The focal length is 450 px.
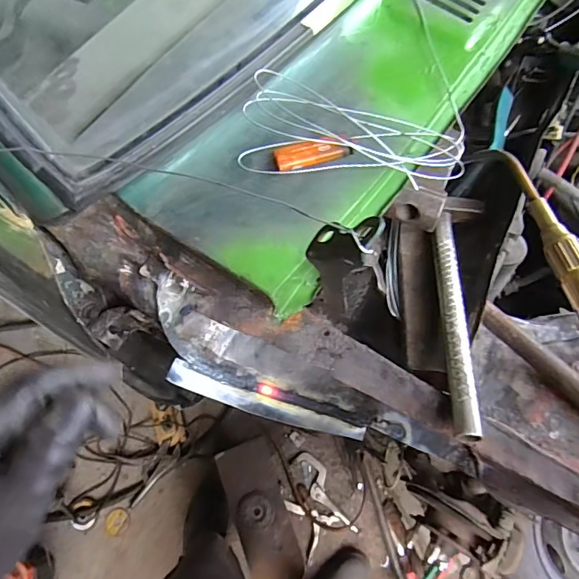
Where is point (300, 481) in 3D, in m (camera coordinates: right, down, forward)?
(0.034, 0.565, 1.321)

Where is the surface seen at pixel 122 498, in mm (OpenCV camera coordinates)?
(-482, 601, 1291)

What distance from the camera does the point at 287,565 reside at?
1.022 m

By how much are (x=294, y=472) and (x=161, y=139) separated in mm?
1154

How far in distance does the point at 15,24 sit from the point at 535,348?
1.723 meters

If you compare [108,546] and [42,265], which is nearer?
[42,265]

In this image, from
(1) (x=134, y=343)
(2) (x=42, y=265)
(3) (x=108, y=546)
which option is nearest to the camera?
(2) (x=42, y=265)

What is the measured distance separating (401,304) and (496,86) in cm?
31.3

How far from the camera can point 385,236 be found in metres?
0.511

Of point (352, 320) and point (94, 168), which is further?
point (352, 320)

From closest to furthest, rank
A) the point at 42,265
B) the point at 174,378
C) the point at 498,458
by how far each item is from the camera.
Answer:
the point at 498,458
the point at 42,265
the point at 174,378

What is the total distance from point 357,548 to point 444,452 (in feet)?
3.359

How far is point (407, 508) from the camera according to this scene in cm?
124.9

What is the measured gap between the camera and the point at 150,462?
51.85 inches

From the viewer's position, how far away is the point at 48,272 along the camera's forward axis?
42.2cm

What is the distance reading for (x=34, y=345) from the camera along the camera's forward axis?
1453 mm

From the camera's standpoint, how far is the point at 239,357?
0.515 meters

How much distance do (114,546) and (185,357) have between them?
1051 mm

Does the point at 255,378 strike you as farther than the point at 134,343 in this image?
No

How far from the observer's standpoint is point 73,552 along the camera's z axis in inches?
49.53

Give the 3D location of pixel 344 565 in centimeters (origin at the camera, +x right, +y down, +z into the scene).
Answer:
(15.3, 76.6, 124.4)

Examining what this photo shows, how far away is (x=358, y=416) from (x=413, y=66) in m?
0.356

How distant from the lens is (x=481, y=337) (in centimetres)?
46.0
